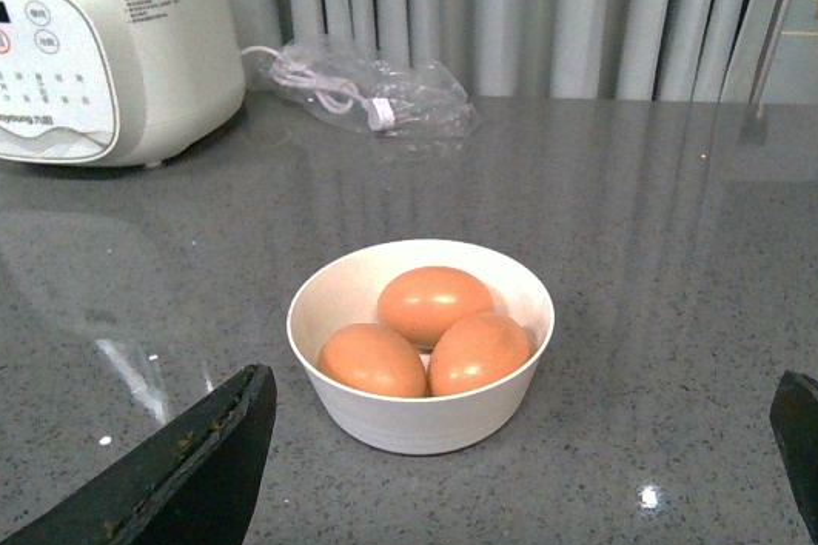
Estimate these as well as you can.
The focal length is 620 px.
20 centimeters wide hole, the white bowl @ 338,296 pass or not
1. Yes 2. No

1.

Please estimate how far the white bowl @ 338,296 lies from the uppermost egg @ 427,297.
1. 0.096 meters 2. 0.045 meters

2.

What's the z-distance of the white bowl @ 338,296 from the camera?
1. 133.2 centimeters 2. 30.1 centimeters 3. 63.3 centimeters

2.

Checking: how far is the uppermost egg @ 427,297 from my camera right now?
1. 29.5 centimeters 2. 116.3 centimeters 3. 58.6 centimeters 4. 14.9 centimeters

1.

